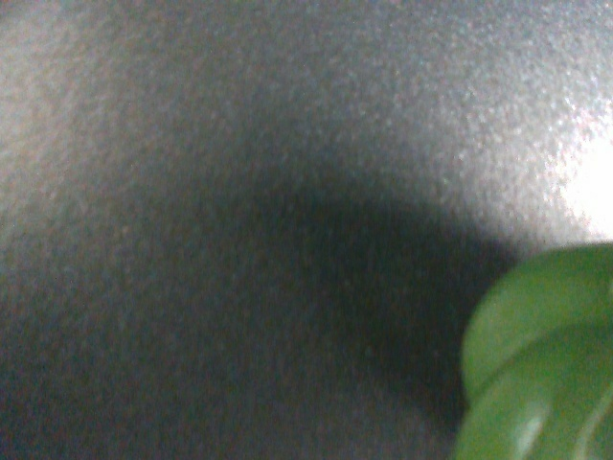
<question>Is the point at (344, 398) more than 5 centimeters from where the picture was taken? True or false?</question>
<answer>True.</answer>
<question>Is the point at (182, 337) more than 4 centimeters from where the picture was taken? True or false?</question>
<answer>True.</answer>
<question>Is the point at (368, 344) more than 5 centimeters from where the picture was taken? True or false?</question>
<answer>True.</answer>
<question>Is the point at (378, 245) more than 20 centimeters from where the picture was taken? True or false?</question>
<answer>False.</answer>
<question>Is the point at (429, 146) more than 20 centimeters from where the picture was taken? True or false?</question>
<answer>False.</answer>
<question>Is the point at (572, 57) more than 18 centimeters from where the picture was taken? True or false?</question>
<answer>False.</answer>
